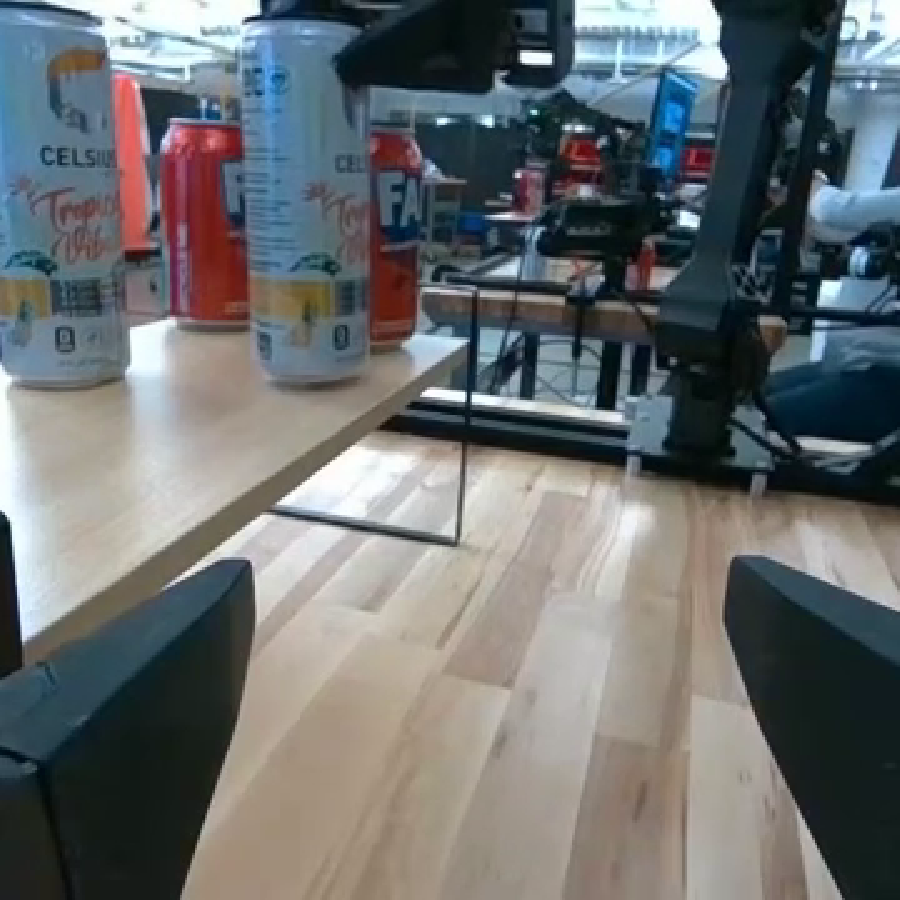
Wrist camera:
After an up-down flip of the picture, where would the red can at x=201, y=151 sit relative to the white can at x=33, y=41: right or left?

Right.

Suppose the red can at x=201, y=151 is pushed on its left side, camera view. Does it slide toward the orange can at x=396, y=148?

Yes.

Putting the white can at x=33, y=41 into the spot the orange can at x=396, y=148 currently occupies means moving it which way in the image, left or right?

Right.

